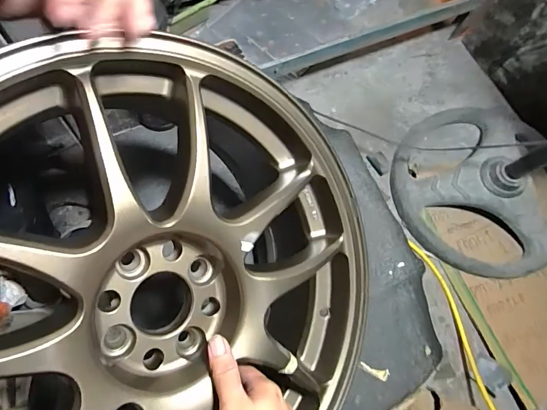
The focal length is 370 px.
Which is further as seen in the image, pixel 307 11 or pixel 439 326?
pixel 307 11

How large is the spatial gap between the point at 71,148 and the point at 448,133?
897 millimetres

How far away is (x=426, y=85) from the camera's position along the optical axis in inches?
41.24

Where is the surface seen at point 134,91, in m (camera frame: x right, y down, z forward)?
(-0.125, -0.102, 0.319)

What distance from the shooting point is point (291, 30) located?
1032 mm

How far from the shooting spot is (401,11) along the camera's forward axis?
3.706 feet

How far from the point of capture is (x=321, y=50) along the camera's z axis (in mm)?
849

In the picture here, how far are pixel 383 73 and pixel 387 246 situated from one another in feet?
1.89

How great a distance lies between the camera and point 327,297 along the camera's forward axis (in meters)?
0.46

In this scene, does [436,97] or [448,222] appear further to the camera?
[436,97]

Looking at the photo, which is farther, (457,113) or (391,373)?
(457,113)

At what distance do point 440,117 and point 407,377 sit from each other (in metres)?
0.65

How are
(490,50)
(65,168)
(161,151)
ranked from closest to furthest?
1. (161,151)
2. (65,168)
3. (490,50)

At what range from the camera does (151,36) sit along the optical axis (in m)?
0.29

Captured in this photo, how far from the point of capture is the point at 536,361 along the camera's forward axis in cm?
84.4

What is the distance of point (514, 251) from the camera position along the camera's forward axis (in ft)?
2.96

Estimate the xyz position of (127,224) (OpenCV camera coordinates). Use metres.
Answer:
(-0.125, 0.017, 0.303)

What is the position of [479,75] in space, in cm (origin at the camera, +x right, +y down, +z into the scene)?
(53.7, -34.6, 107.0)

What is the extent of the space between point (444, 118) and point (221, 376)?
894 millimetres

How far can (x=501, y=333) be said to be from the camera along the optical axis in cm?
85.4

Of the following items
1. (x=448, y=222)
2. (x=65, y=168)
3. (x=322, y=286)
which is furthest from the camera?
(x=448, y=222)

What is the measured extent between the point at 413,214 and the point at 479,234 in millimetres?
181

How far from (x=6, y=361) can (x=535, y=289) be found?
1.01 metres
